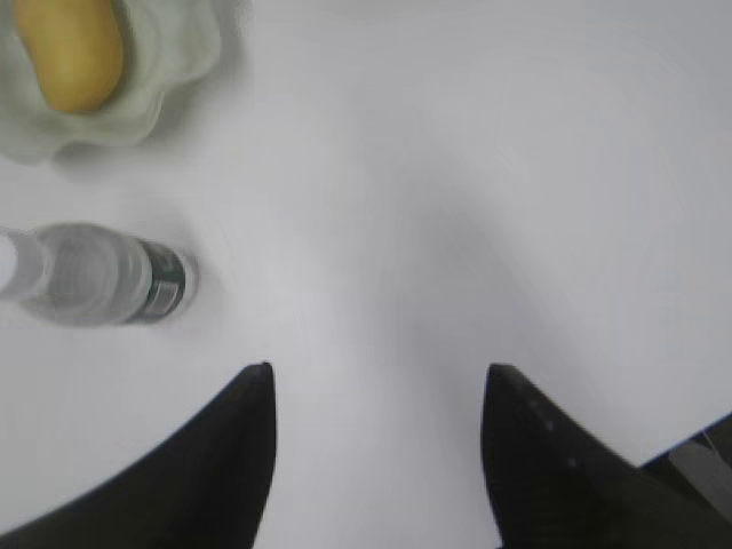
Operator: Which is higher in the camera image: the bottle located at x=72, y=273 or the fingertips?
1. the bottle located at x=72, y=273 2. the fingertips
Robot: 1
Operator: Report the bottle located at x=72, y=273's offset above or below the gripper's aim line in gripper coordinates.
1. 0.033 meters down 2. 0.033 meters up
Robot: 1
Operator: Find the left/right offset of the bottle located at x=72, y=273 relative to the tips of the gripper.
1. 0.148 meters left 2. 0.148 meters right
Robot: 1
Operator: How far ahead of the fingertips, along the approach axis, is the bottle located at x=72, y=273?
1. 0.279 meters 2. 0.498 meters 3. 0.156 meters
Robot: 3
